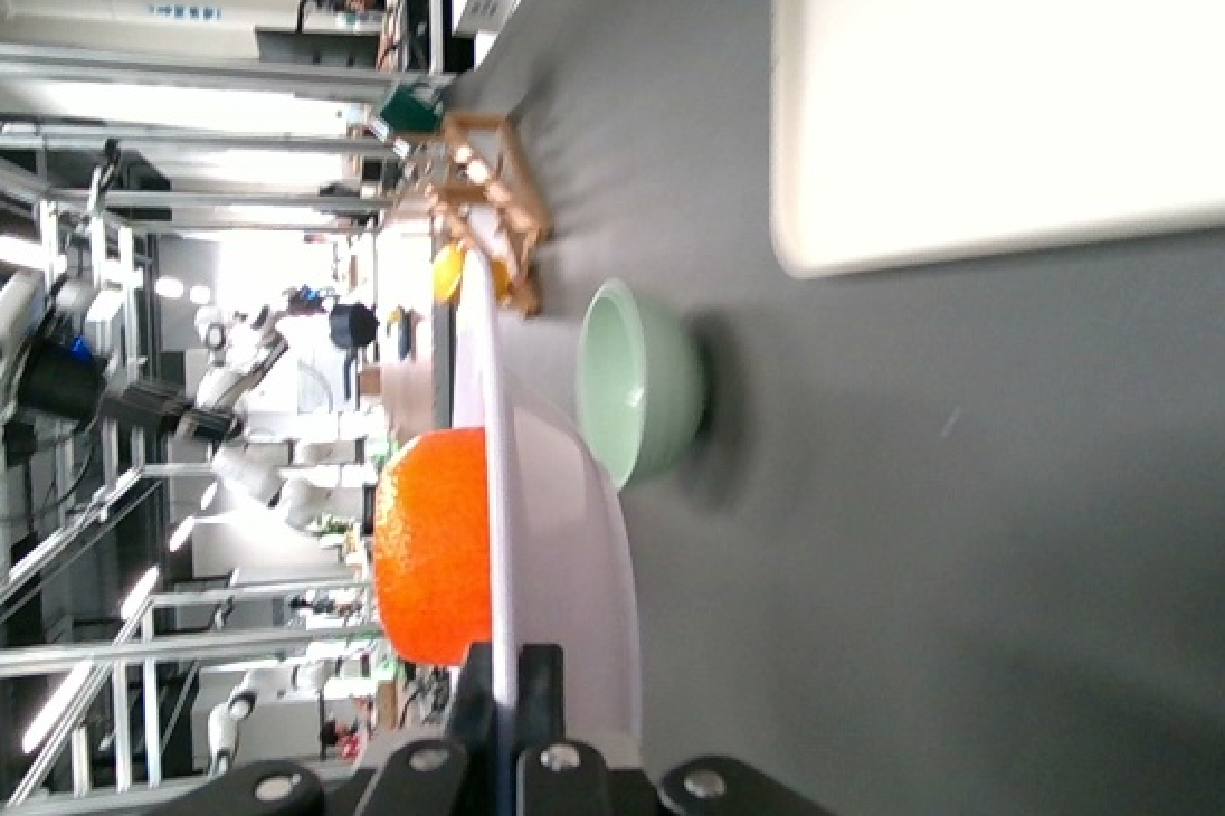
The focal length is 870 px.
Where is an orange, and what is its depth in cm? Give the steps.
Position in the image: (430, 504)
Edge pixels: (428, 433), (434, 666)
Size in the image = √((434 - 428)² + (666 - 433)²) = 233 px
True size ≈ 6.1 cm
Distance from the camera = focal length × true size / size in the image = 870 × 6.1 / 233 = 22.8 cm
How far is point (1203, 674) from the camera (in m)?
0.235
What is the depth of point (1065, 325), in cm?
27.7
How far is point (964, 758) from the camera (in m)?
0.325
